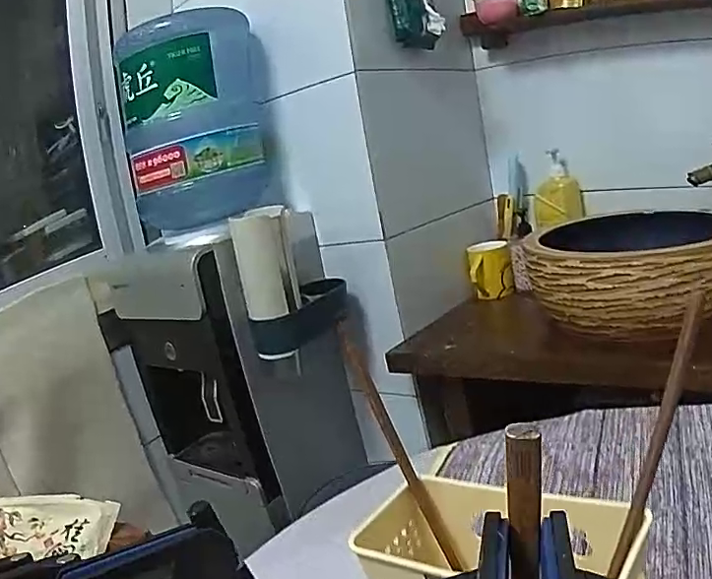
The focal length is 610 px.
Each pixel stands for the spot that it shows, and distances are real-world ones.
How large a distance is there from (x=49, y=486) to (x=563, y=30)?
1.36 metres

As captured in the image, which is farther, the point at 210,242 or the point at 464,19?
the point at 464,19

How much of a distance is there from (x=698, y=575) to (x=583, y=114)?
3.307 ft

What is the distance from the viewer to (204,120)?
99.8 centimetres

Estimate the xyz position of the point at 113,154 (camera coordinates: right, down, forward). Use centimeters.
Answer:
(-53.3, -29.6, 121.5)

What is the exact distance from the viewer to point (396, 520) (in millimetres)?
321

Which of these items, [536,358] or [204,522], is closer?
[204,522]

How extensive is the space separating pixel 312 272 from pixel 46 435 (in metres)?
0.61

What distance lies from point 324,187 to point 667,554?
87.3cm

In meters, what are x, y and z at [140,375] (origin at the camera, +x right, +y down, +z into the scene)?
(-0.452, 0.160, 1.189)

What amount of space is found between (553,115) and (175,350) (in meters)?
0.88

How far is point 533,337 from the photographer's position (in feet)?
3.10

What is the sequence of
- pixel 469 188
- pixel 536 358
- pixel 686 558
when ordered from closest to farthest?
1. pixel 686 558
2. pixel 536 358
3. pixel 469 188

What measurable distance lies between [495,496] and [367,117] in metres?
0.83

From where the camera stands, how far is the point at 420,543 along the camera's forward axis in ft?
1.07

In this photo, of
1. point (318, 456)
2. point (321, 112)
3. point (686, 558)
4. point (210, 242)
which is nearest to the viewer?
point (686, 558)

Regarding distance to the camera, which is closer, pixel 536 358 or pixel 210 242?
pixel 536 358

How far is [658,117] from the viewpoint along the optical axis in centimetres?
105.6

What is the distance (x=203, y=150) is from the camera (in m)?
1.00

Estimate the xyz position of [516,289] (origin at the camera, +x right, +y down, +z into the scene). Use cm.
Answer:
(32.7, -0.3, 121.4)

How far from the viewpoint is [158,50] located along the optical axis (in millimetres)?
950

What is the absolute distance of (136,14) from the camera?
1204 millimetres

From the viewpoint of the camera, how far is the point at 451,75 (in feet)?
3.99
